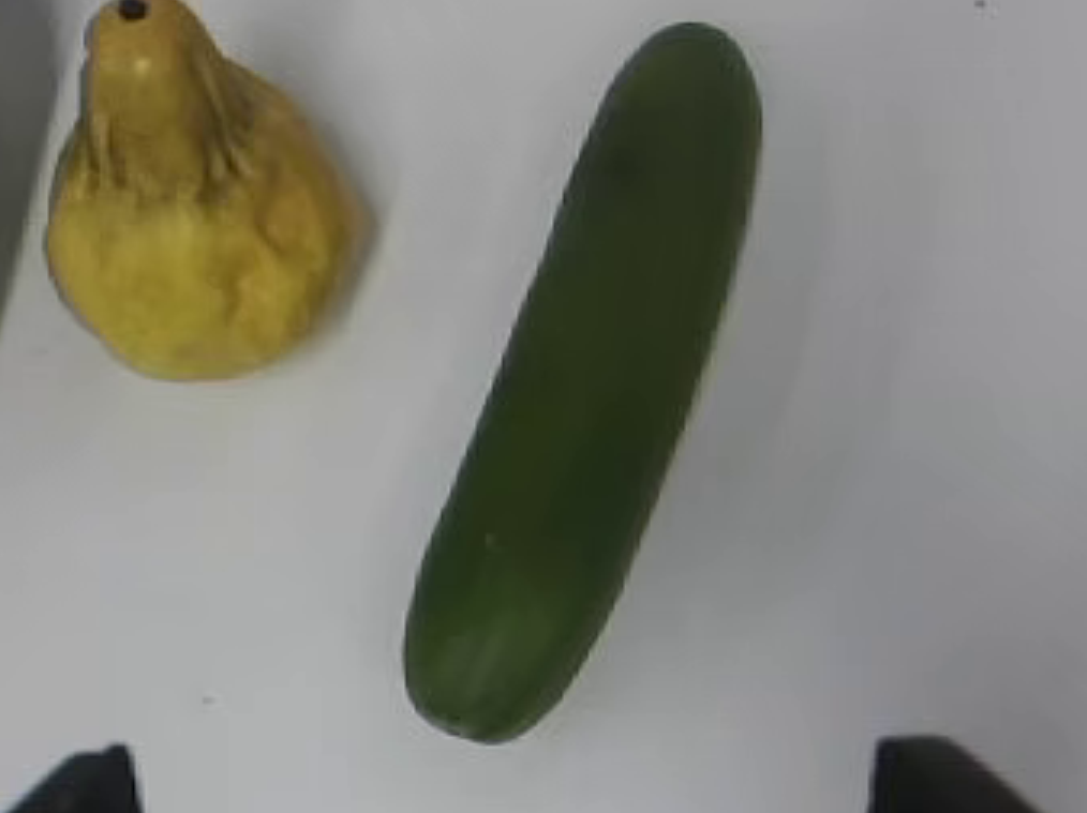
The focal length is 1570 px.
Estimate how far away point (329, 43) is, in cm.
40.9
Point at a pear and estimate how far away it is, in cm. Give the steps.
Pixel: (191, 200)
Edges: (78, 116), (316, 327)
Size in pixels = sqrt((316 - 78)**2 + (327 - 116)**2) = 318 px
Actual size ~ 6.6 cm
Depth = focal length * actual size / size in pixels = 1570 * 6.6 / 318 = 32.6 cm
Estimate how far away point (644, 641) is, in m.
0.366
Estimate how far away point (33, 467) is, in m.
0.383
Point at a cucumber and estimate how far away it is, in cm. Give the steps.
Pixel: (590, 367)
Edges: (460, 737), (728, 38)
Size in pixels = sqrt((728 - 460)**2 + (737 - 38)**2) = 749 px
Actual size ~ 17.5 cm
Depth = focal length * actual size / size in pixels = 1570 * 17.5 / 749 = 36.7 cm
